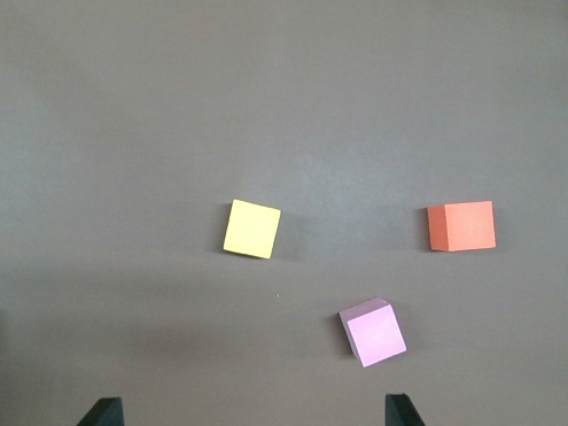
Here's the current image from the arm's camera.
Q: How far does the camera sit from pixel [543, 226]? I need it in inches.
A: about 24 inches
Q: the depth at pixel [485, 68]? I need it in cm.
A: about 62 centimeters
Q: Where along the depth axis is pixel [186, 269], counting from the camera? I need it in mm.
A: about 592 millimeters
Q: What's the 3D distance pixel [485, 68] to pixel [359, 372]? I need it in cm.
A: about 46 centimeters
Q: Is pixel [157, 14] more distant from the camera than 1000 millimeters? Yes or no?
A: no
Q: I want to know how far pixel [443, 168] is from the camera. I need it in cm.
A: about 62 centimeters
